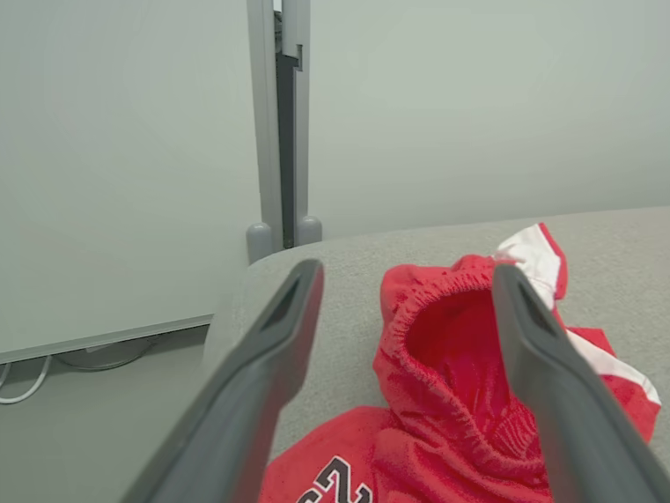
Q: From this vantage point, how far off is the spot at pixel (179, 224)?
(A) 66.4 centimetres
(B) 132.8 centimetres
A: A
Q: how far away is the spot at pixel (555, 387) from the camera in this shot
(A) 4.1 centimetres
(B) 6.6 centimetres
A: B
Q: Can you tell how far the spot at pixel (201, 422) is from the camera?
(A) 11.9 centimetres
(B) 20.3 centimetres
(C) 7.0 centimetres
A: C
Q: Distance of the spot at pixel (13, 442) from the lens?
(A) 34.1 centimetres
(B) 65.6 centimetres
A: B
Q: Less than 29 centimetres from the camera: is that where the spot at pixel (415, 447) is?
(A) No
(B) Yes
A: B
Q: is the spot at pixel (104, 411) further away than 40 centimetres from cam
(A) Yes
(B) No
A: A
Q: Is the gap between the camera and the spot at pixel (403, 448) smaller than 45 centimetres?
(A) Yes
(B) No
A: A
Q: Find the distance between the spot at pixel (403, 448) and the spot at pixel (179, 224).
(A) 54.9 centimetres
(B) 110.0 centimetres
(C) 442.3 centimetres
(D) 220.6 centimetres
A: A
